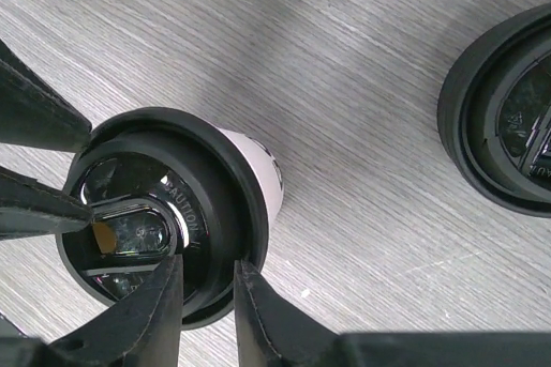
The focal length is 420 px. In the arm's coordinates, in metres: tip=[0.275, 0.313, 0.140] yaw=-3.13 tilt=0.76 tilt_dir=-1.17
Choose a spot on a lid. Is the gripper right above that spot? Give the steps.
Lid: pixel (212, 179)
Spot straight below the gripper: (206, 271)
Gap right in the image ≈ 0.001 m
Gap up in the image ≈ 0.032 m
Image right, in the arm's axes = (cos(yaw), sin(yaw)) = (cos(-3.13), sin(-3.13)) = (-1.000, -0.012)
Image up, in the arm's axes = (-sin(yaw), cos(yaw)) = (0.012, -1.000)
Move = gap right × image right + gap up × image up = 0.001 × (-1.000, -0.012) + 0.032 × (0.012, -1.000) = (-0.001, -0.032) m
Goal = tip + move = (0.275, 0.313) + (-0.001, -0.032) = (0.274, 0.281) m
Distance to move = √((-0.001)² + (-0.032)²) = 0.032 m
Lined up (within 0.02 m)? 0.032 ≥ 0.02, so no
